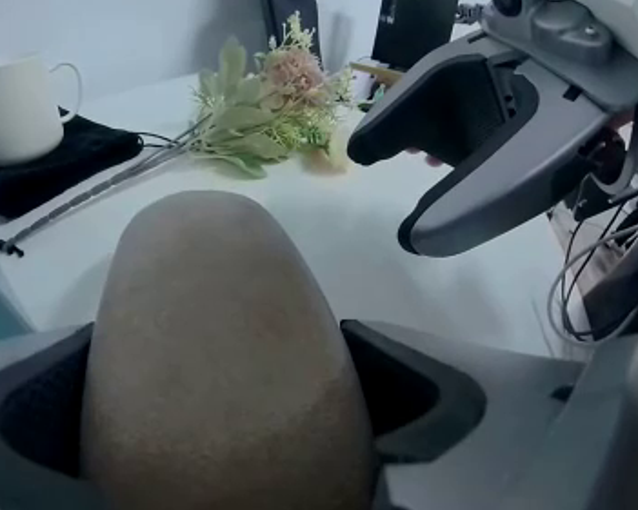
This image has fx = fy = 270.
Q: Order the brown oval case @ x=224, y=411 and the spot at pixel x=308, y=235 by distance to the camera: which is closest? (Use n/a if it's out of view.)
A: the brown oval case @ x=224, y=411
